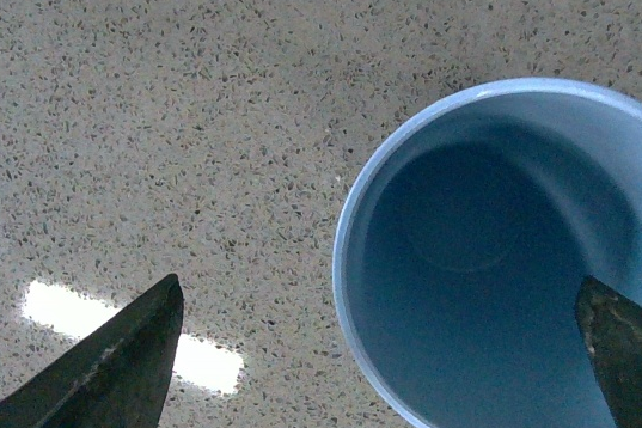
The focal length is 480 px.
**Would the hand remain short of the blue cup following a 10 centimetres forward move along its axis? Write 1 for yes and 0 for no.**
0

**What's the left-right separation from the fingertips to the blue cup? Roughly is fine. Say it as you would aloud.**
right: seven centimetres

